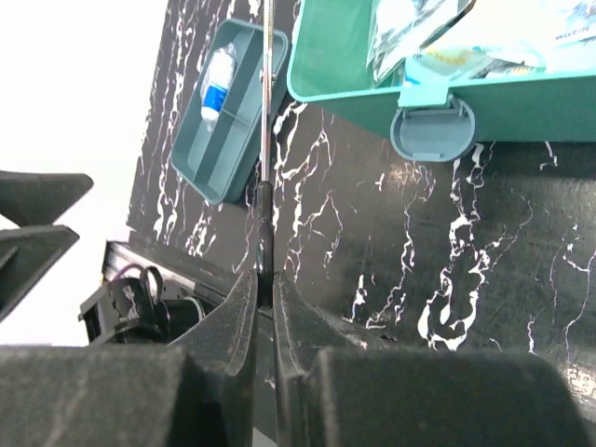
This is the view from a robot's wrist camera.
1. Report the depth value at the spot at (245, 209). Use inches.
19.5 inches from the camera.
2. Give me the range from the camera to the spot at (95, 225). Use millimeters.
I'd estimate 709 millimeters.
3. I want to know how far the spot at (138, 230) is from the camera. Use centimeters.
I'd say 68.3 centimeters.
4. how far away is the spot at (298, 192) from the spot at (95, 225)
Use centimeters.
roughly 45.7 centimeters
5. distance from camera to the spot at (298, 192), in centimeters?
Close to 44.2 centimeters.
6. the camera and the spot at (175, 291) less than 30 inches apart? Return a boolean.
True
